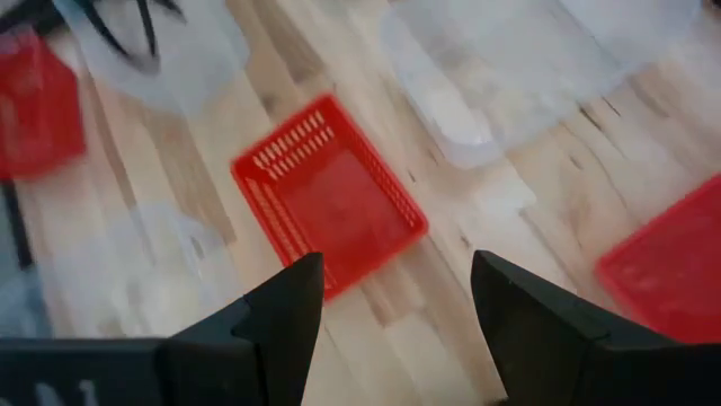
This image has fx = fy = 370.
The approach depth from the fingertips to the red basket at (334, 208) is about 23.7 cm.
